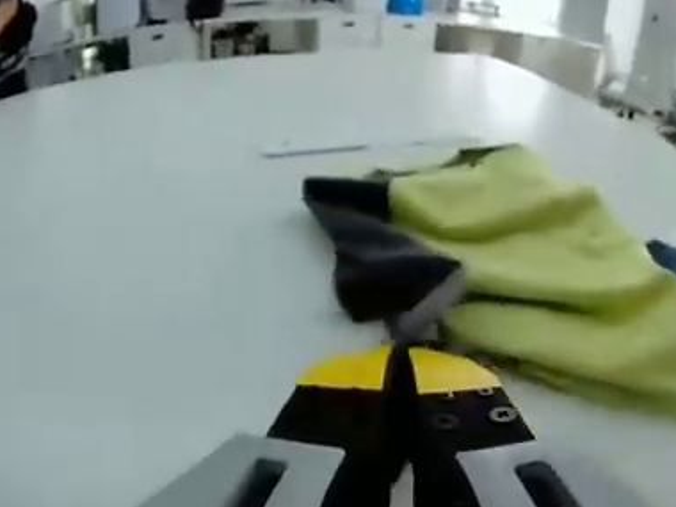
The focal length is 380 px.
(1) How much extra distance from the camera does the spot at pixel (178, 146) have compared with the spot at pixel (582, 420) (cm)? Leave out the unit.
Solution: 27.3
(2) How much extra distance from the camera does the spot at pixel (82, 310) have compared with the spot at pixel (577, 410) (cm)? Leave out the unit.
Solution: 5.9
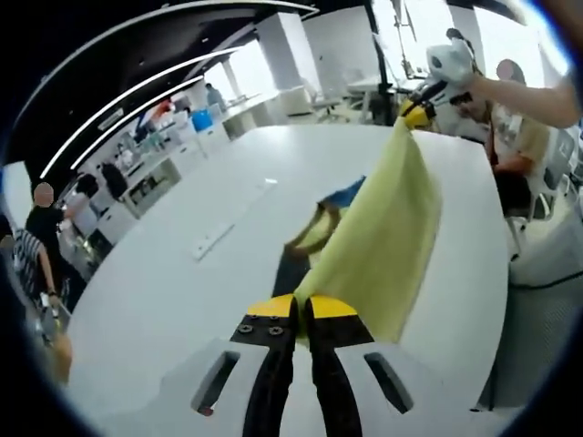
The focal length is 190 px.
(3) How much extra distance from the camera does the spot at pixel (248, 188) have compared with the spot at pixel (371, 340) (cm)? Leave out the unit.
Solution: 49.0
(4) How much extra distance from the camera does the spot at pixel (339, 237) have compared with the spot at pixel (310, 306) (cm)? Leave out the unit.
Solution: 4.0
